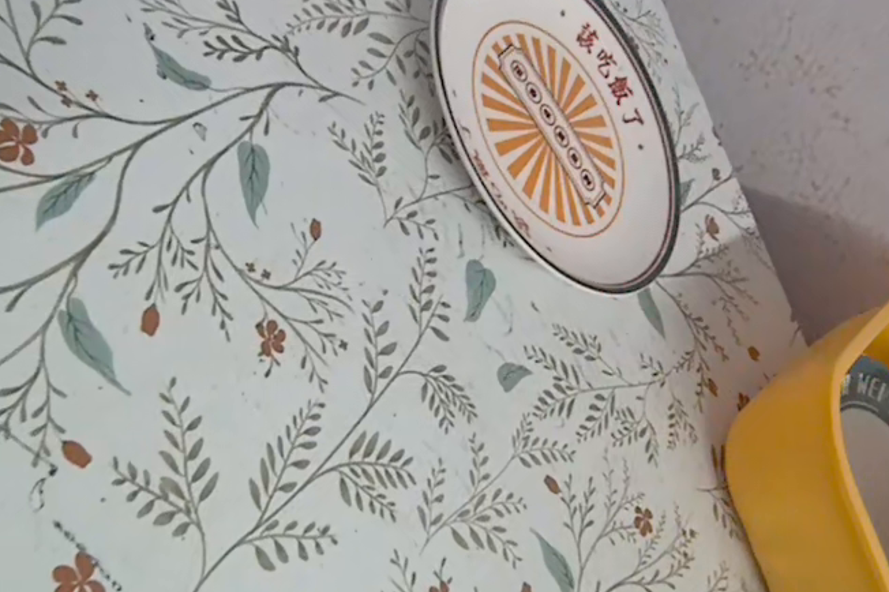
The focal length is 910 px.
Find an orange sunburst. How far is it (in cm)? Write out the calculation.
Location: (550, 131)
Edges: (493, 27), (602, 225)
Apparent span = sqrt((602 - 493)^2 + (225 - 27)^2) = 226 px
Physical span: about 11.1 cm
Distance from the camera = focal length * physical span / apparent span = 910 * 11.1 / 226 = 44.7 cm
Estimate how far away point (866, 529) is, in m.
0.416
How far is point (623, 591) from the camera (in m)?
0.416
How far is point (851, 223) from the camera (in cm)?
62.0
